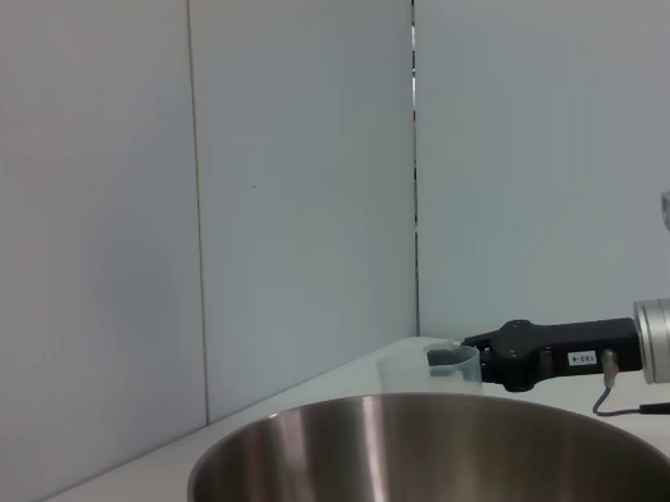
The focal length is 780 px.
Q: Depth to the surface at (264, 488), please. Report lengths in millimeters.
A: 420 millimeters
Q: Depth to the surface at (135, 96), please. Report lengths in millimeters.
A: 599 millimeters
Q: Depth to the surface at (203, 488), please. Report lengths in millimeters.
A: 369 millimeters
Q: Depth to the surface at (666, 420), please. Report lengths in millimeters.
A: 669 millimeters
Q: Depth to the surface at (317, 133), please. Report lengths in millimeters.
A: 804 millimeters
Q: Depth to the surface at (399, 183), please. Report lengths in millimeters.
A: 953 millimeters
